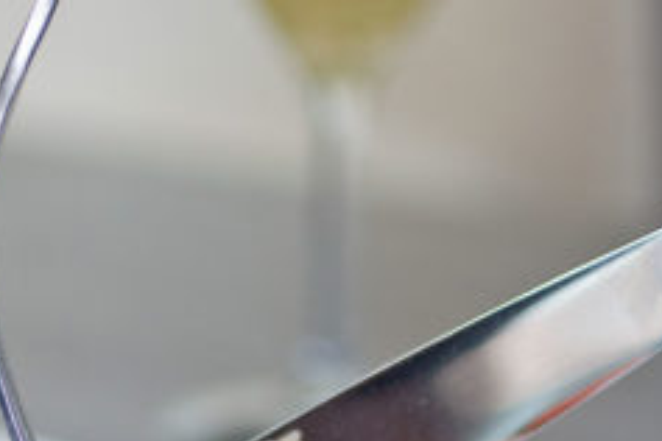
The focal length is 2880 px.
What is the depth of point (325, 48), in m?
0.683
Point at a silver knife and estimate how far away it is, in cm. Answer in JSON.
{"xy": [593, 322], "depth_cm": 45.4}
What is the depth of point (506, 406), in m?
0.460
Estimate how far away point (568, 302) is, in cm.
45.4
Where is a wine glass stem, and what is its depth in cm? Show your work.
Location: (331, 230)
Edges: (322, 389), (336, 79)
Size in pixels = √((336 - 322)² + (389 - 79)²) = 310 px
True size ≈ 7.6 cm
Distance = focal length × true size / size in pixels = 2880 × 7.6 / 310 = 70.6 cm
